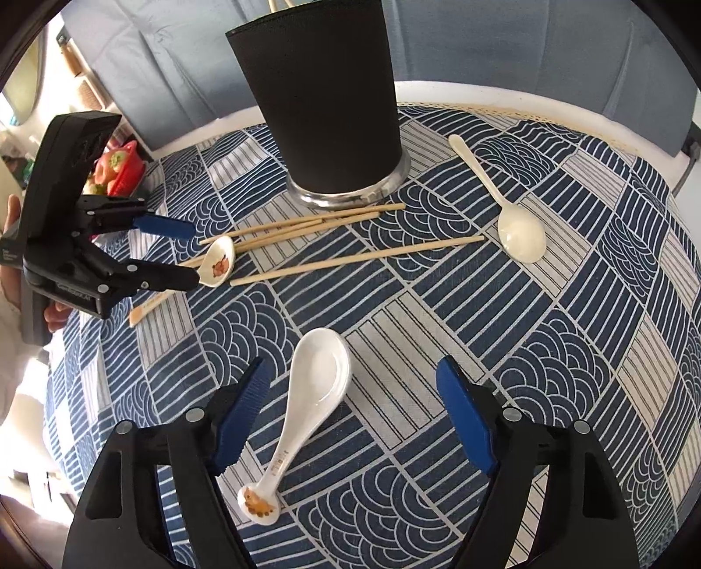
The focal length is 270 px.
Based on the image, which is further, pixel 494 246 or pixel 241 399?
pixel 494 246

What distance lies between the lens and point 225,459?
0.06 metres

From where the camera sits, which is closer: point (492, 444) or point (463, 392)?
point (492, 444)

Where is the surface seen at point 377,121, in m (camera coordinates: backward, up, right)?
(-0.161, 0.119, 0.019)

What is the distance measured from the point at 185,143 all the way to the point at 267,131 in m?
0.27

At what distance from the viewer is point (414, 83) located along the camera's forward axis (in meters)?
0.30

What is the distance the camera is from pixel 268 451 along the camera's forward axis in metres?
0.14

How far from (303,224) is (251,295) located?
69 mm

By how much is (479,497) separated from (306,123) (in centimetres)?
25.3

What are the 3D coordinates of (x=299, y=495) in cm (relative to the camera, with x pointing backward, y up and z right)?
(-12.6, -12.3, -3.0)

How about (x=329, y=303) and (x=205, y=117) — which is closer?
(x=329, y=303)

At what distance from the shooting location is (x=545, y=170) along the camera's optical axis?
19.5 cm

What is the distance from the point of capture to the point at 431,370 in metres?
0.15

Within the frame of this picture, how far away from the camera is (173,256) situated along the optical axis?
0.787 ft

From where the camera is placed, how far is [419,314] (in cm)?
16.4

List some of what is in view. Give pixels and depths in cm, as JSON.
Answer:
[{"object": "white spoon", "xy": [316, 394], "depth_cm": 14.0}]

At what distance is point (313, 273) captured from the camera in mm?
192

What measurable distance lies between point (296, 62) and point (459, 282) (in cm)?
17.0
